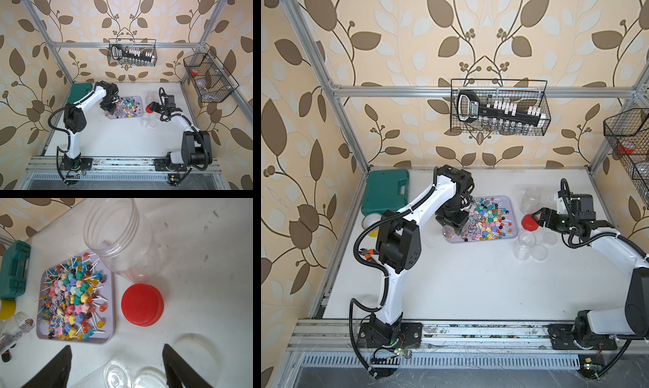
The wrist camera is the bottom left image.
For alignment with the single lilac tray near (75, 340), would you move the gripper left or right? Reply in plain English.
I'm going with left.
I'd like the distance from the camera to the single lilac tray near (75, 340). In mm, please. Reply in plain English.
260 millimeters from the camera.
